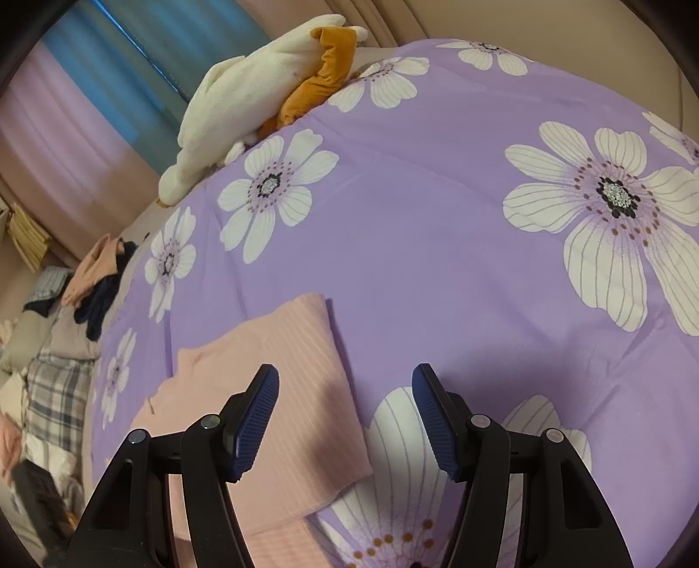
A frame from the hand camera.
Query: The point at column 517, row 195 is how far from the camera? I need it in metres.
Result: Approx. 0.186 metres.
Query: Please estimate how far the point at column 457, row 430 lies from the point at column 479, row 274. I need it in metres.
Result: Approx. 0.130 metres.
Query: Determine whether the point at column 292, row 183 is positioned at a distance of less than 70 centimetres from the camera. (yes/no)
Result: Yes.
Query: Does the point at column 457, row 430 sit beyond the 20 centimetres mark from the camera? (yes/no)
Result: No.
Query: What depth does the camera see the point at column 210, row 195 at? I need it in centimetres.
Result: Approx. 45.1 centimetres.
